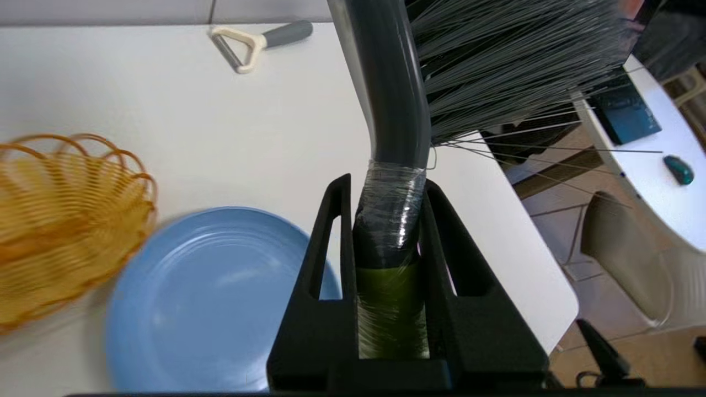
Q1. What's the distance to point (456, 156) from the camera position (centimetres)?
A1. 58.9 cm

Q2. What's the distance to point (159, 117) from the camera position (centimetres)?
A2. 38.0 cm

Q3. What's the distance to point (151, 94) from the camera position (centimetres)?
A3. 38.7 cm

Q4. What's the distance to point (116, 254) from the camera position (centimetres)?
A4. 28.1 cm

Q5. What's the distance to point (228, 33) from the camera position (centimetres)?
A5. 46.5 cm

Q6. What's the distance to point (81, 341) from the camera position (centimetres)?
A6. 27.3 cm

